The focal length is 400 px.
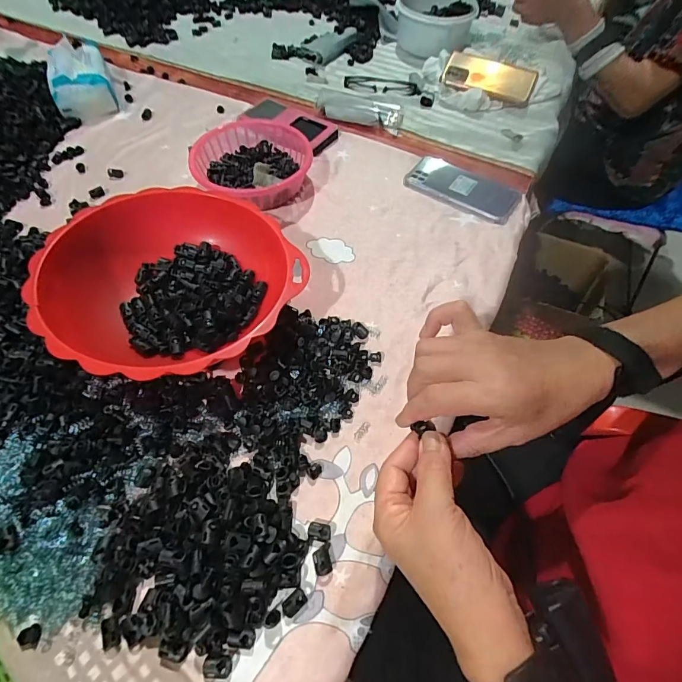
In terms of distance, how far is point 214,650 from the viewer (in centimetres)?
29.5

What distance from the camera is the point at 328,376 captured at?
0.412 meters

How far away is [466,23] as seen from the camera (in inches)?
32.80

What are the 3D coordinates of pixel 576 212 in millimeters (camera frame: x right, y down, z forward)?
(588, -321, 988)

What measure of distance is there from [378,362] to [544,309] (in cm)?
63.3

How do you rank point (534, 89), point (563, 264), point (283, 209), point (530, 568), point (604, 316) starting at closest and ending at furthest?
point (530, 568) → point (283, 209) → point (534, 89) → point (604, 316) → point (563, 264)

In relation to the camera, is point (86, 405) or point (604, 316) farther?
point (604, 316)

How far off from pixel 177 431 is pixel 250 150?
1.456ft

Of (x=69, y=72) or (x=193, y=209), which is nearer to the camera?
(x=193, y=209)

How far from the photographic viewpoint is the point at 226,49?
2.863 ft

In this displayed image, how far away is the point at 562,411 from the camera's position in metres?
0.276

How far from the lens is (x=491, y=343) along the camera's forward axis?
0.292m

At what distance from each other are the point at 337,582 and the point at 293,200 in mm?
475

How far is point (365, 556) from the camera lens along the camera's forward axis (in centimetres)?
33.4

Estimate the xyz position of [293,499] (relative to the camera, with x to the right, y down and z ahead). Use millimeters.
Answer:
(-43, 144, 359)

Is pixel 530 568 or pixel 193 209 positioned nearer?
pixel 530 568

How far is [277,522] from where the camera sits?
1.095 ft

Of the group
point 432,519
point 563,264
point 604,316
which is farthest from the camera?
point 563,264

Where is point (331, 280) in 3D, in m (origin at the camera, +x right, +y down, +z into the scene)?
(-0.011, -0.076, 0.492)

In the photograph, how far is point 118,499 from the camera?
349mm

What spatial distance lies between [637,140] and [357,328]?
0.784 m

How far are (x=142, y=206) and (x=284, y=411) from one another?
28.2cm

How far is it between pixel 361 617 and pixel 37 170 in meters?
0.732
